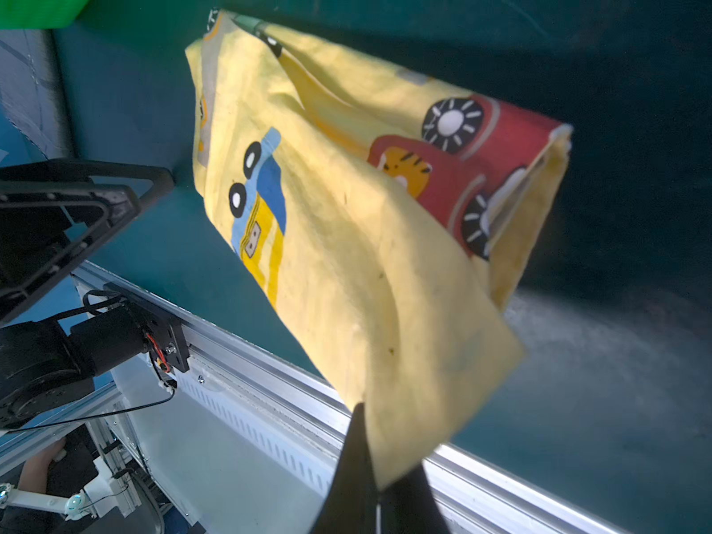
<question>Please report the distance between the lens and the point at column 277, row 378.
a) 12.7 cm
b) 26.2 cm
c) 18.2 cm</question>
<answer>b</answer>
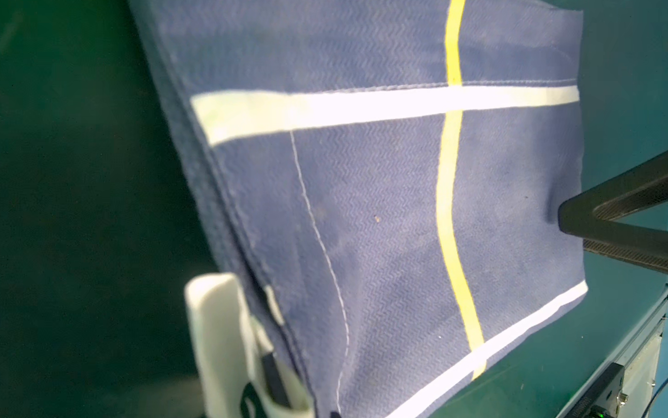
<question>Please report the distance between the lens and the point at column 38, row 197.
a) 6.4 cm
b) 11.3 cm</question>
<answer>a</answer>
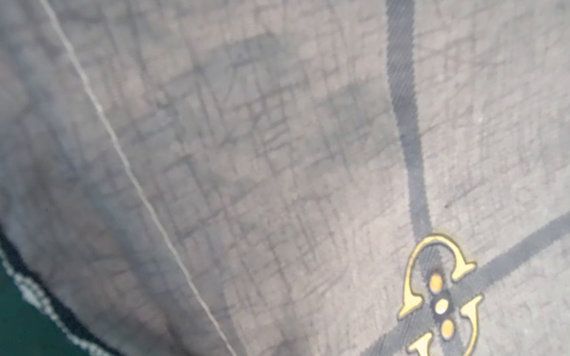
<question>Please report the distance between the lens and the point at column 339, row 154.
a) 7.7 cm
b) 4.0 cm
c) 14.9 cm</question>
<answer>a</answer>
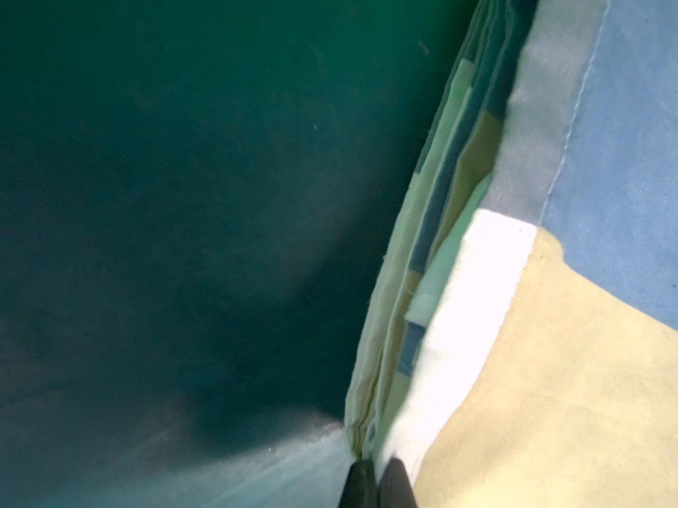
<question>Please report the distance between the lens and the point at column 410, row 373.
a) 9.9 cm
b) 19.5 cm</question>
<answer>a</answer>
